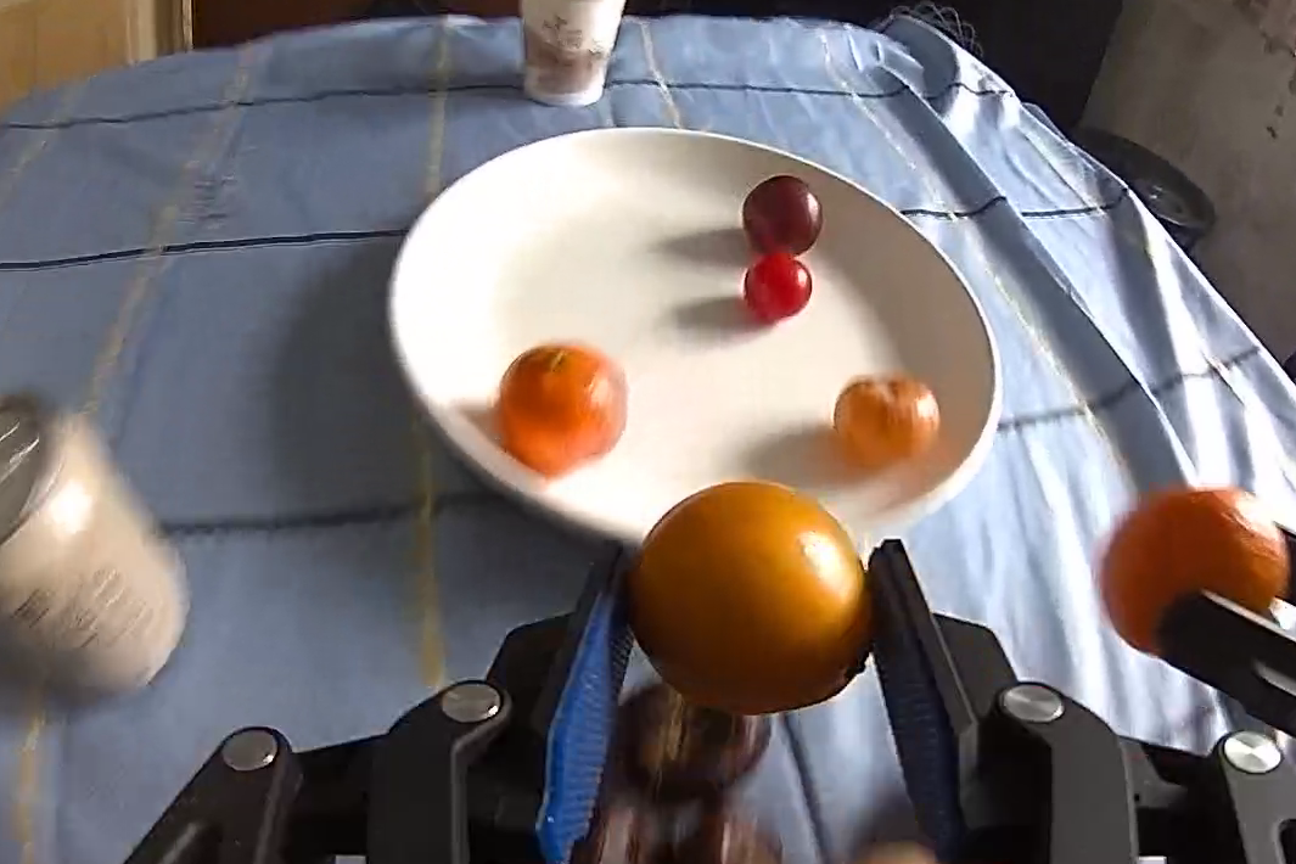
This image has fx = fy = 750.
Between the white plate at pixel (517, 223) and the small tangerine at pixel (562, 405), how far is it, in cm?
13.6 cm

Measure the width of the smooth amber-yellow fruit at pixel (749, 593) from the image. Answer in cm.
3.6 cm

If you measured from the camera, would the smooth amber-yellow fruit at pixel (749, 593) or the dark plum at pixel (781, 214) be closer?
The smooth amber-yellow fruit

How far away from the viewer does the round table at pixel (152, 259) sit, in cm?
29.1 cm

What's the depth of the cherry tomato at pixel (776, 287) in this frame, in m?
0.329 m

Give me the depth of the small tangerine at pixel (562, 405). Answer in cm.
23.9 cm

